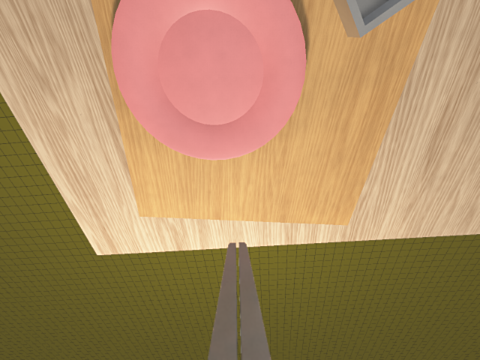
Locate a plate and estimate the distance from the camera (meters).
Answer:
[209,71], 0.274 meters

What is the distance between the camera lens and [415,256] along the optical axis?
4.945 feet

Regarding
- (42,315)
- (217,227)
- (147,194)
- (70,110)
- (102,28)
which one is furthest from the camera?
(42,315)

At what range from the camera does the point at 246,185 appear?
364 millimetres

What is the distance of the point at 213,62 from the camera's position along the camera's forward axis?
0.27 metres

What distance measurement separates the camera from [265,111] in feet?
0.96

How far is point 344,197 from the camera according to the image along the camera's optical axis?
37.6 cm

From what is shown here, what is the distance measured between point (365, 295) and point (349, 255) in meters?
0.49

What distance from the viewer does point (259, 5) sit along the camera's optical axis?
0.772 feet

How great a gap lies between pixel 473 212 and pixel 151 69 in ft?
1.76

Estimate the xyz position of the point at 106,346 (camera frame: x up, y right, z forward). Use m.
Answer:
(-1.510, -1.210, 2.152)

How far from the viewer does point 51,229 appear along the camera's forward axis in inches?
54.11

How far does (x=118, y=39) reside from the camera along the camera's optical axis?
0.25 meters

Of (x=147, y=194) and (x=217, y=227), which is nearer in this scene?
(x=147, y=194)

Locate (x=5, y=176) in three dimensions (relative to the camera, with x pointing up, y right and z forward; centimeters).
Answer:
(1.7, -117.0, 118.2)

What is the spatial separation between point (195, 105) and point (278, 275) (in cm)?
154.1

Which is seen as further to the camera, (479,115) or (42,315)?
(42,315)

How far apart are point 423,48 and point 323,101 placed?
0.385ft
